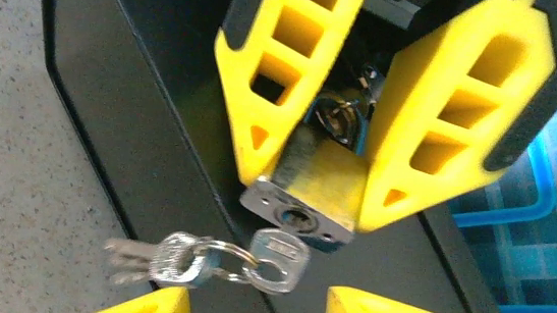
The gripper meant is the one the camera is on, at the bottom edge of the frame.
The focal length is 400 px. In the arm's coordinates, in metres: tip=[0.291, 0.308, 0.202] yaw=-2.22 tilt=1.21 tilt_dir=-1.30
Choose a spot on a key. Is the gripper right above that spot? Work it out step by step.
Key: at (282, 261)
Where the gripper would land: left of the picture
Error right in the picture ~ 0.012 m
Error up in the picture ~ 0.011 m
Picture right, in the arm's axes = (cos(yaw), sin(yaw)) = (cos(-2.22), sin(-2.22)) = (-0.605, -0.797)
Picture up, in the arm's axes = (-sin(yaw), cos(yaw)) = (0.797, -0.605)
Move = error right * picture right + error up * picture up = 0.012 * (-0.605, -0.797) + 0.011 * (0.797, -0.605) = (0.002, -0.016) m
Target = tip + move = (0.291, 0.308) + (0.002, -0.016) = (0.293, 0.292) m
Length of the move = sqrt(0.002**2 + (-0.016)**2) = 0.016 m
Lined up (within 0.02 m)? 0.016 < 0.02, so yes
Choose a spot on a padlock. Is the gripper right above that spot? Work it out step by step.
Padlock: at (303, 212)
Where the gripper would land: left of the picture
Error right in the picture ~ 0.008 m
Error up in the picture ~ 0.022 m
Picture right, in the arm's axes = (cos(yaw), sin(yaw)) = (cos(-2.22), sin(-2.22)) = (-0.605, -0.797)
Picture up, in the arm's axes = (-sin(yaw), cos(yaw)) = (0.797, -0.605)
Move = error right * picture right + error up * picture up = 0.008 * (-0.605, -0.797) + 0.022 * (0.797, -0.605) = (0.013, -0.020) m
Target = tip + move = (0.291, 0.308) + (0.013, -0.020) = (0.304, 0.288) m
Length of the move = sqrt(0.013**2 + (-0.020)**2) = 0.024 m
Lined up (within 0.02 m)? 0.024 >= 0.02, so no
